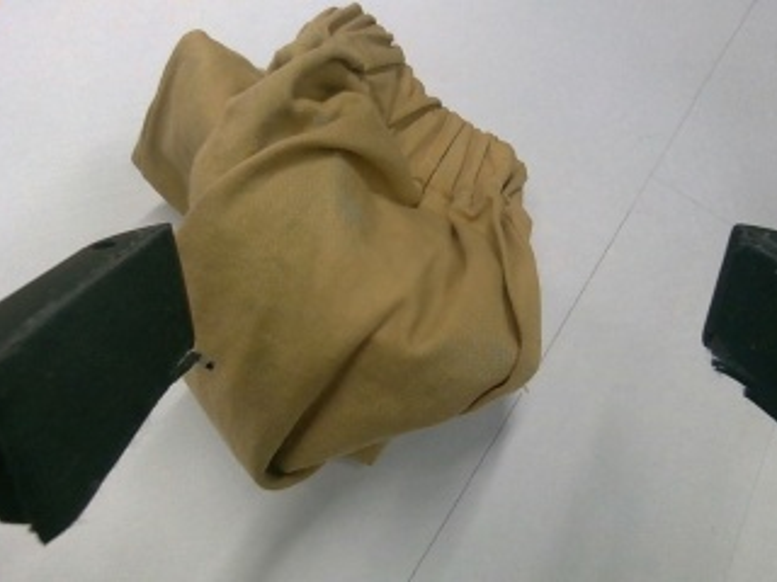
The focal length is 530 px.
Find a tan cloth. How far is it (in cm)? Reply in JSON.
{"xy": [358, 260], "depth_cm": 12.3}
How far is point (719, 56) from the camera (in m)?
0.309
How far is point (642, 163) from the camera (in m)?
0.262
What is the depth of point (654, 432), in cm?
20.2
